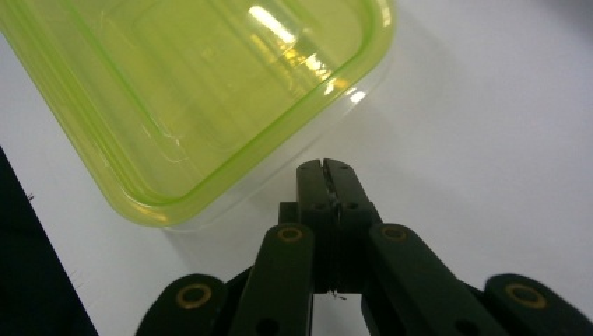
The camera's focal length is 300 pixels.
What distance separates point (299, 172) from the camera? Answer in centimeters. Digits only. 10.5
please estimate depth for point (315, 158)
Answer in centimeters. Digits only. 14.3
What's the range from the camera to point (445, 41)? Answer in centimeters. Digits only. 14.2
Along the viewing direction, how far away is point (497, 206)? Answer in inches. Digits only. 5.0
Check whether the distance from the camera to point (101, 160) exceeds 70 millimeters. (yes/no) Yes
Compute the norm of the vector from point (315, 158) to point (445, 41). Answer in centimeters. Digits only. 8.3
